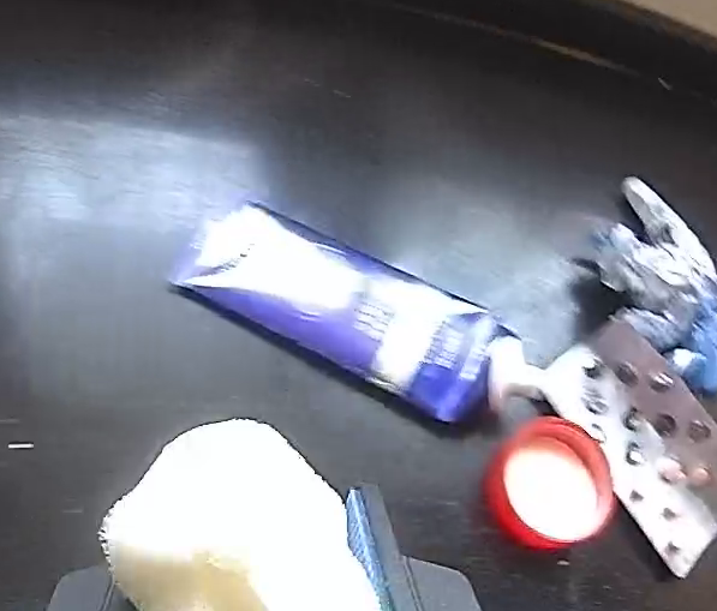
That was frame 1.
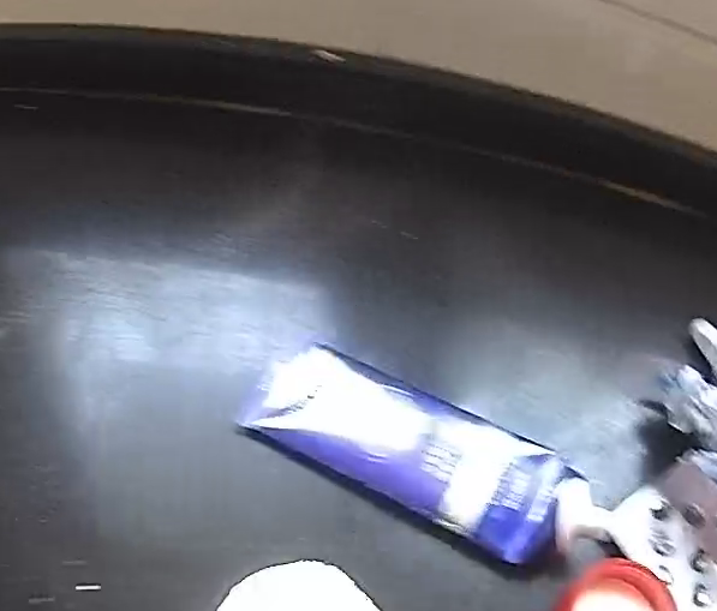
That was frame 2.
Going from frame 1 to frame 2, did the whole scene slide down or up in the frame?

down

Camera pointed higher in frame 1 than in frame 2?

no

